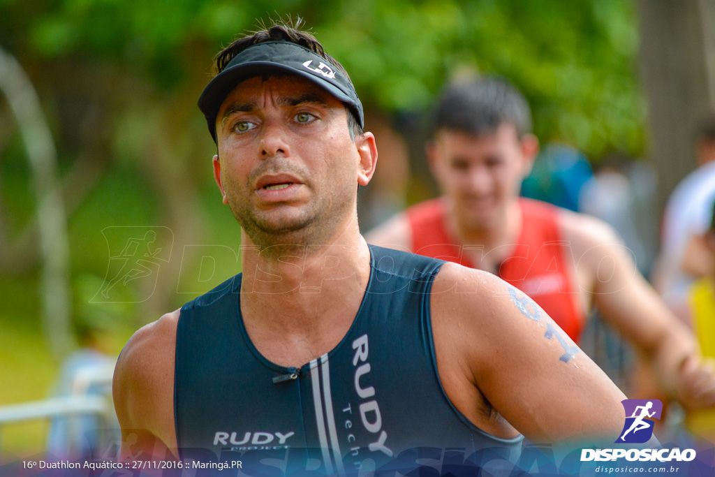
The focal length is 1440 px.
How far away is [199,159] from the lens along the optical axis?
22.3 m

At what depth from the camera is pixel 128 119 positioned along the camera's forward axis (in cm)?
2280

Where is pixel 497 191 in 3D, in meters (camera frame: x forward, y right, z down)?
(8.47, 0.83, -0.28)

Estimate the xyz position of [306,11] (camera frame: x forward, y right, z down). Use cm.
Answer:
(1581, -56, -250)

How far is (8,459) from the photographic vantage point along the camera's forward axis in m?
5.27

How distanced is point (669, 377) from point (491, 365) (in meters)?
3.56

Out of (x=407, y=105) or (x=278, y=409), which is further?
(x=407, y=105)

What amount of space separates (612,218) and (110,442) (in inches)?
651

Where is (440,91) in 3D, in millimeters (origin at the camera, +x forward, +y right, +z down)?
(19375, 1117, -1979)

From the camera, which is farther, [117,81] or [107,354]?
[117,81]

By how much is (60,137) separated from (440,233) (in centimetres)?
2390

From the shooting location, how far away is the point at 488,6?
21187mm

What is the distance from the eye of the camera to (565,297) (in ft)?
26.0

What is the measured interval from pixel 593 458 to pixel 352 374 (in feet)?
2.50

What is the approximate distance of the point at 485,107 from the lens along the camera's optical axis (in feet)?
28.5

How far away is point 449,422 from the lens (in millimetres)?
4250

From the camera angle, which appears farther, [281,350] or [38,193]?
[38,193]

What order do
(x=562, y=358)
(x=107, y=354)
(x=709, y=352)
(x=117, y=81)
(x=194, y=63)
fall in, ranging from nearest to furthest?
(x=562, y=358) → (x=709, y=352) → (x=107, y=354) → (x=194, y=63) → (x=117, y=81)

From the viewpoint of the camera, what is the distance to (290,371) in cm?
445

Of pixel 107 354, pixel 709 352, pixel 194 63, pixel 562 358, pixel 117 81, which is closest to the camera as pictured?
pixel 562 358

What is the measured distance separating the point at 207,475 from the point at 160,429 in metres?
0.33

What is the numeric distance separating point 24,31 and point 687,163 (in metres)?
9.38

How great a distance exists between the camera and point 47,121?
89.4 ft
